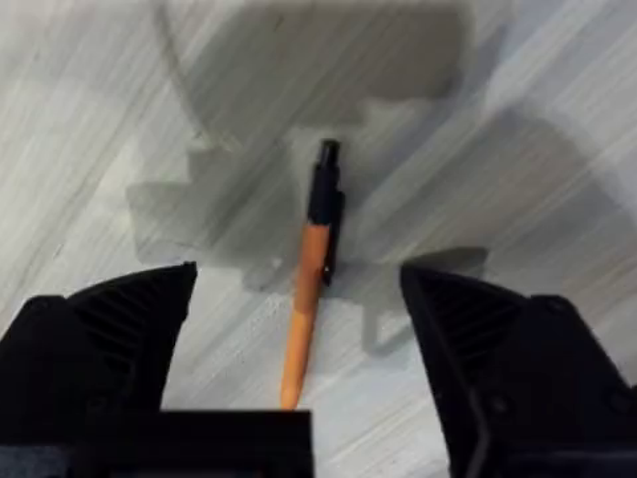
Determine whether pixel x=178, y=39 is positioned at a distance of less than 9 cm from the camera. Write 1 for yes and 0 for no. 0
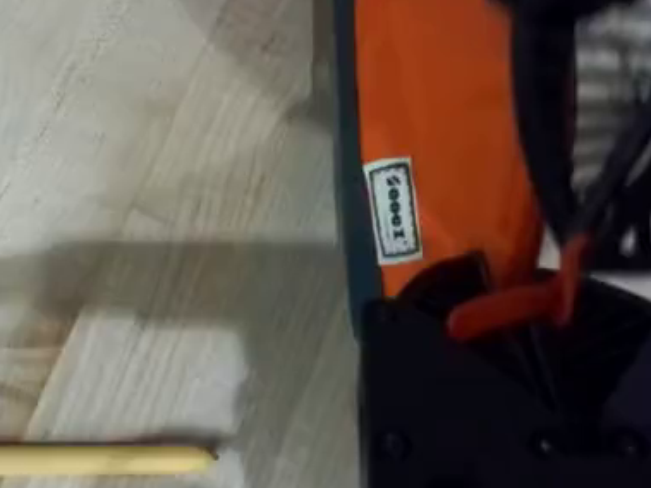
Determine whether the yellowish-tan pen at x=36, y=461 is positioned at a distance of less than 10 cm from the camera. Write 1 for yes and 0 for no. 0
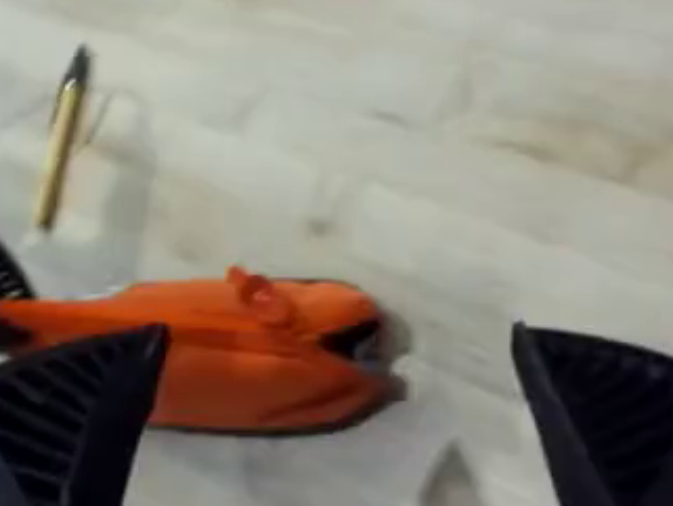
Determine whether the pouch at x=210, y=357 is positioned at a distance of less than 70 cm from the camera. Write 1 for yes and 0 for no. 1
